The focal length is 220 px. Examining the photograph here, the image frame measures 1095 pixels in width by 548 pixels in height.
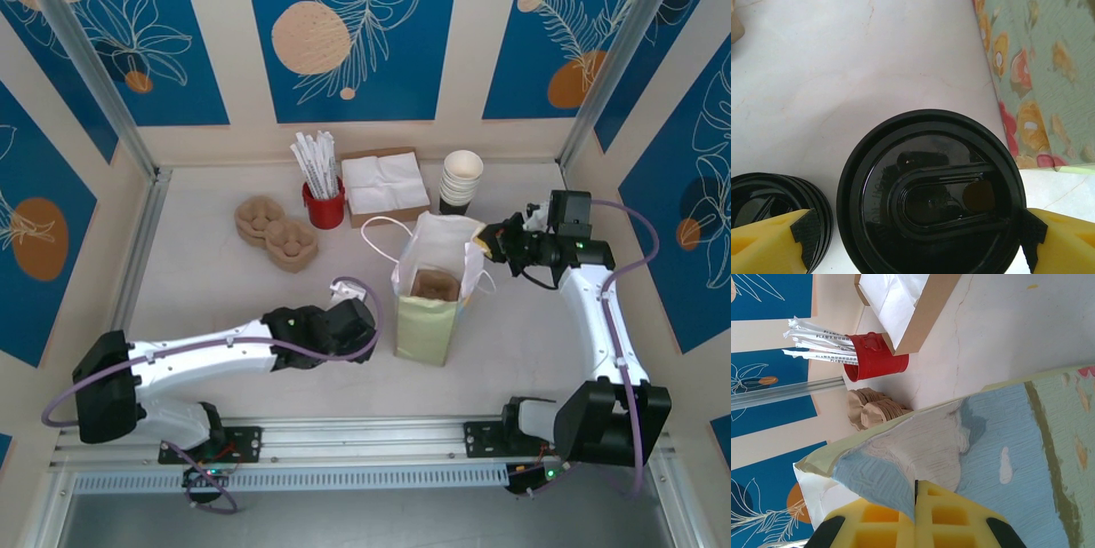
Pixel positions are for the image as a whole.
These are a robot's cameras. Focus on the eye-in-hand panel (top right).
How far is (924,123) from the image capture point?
10.6cm

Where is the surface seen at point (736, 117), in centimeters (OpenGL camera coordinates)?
(-17.9, 1.9, -22.4)

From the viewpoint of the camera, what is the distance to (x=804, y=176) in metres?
0.214

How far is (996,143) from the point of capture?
0.109 m

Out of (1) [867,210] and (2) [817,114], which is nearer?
(1) [867,210]

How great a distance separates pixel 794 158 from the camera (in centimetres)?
21.7

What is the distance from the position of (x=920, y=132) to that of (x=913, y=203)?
33mm

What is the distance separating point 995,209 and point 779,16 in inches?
11.27

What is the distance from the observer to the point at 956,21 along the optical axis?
0.243m

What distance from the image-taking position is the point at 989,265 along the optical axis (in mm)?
98

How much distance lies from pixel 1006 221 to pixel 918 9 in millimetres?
234

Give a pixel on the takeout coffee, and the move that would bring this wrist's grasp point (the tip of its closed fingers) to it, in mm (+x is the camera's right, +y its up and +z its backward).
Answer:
[930,194], offset (6, 8, -11)

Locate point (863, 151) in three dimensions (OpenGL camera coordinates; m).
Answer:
(-0.023, -0.007, -0.105)

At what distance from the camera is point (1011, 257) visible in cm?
9.9

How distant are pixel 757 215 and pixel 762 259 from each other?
131mm

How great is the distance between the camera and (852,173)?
10.5cm

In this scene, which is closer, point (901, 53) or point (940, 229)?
point (940, 229)

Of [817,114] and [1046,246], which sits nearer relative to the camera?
[1046,246]
